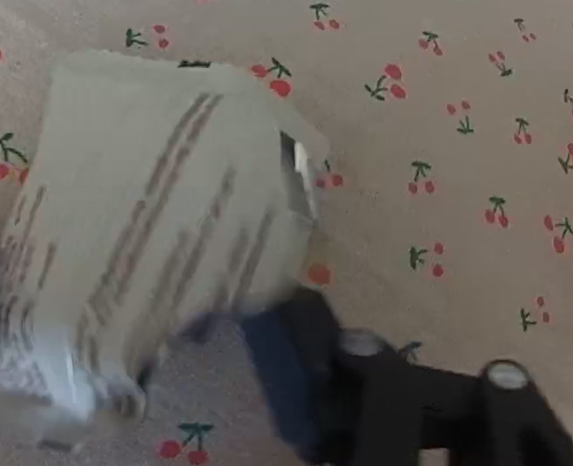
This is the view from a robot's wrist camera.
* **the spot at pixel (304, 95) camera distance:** 0.159 meters.
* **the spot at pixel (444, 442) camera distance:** 0.086 meters.
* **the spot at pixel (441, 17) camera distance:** 0.195 meters.
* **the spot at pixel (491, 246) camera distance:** 0.162 meters.
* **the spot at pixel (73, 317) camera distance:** 0.091 meters.
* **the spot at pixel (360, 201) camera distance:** 0.152 meters.
